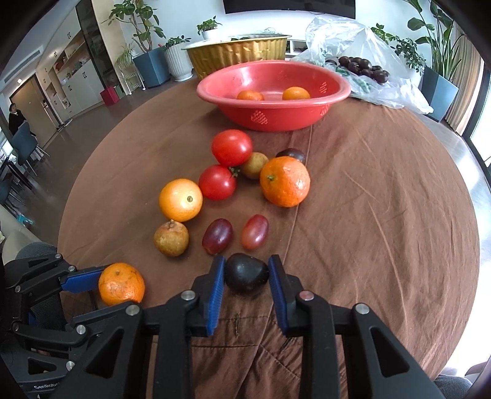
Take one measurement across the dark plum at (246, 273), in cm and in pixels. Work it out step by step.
Real span: about 2.5 cm
Edge pixels: (246, 254), (246, 293)
Span in pixels = 293 - 254 = 39 px
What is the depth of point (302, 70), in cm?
22.6
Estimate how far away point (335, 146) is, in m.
0.189
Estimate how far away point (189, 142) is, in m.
0.220
